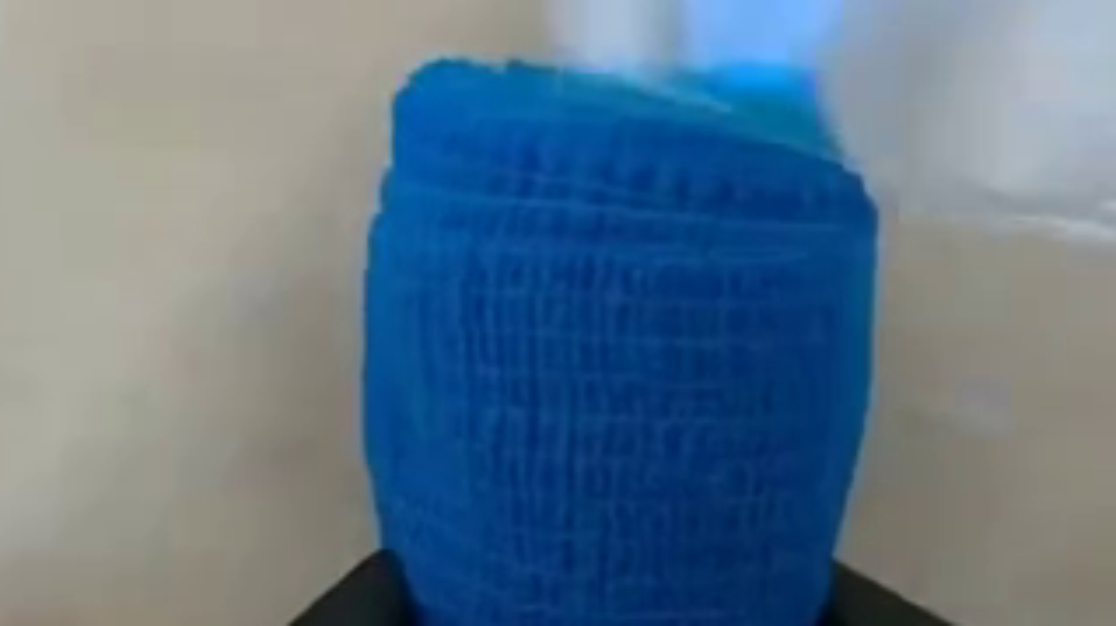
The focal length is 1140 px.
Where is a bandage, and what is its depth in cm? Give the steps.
Pixel: (620, 501)
Endpoints: (383, 540), (830, 560)
Span in the image = √((830 − 383)² + (560 − 540)²) = 447 px
True span ≈ 3.5 cm
Distance from the camera = focal length × true span ÷ span in the image = 1140 × 3.5 ÷ 447 = 8.9 cm
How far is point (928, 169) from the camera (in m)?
0.12
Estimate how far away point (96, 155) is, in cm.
12.8
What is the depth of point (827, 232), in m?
0.08
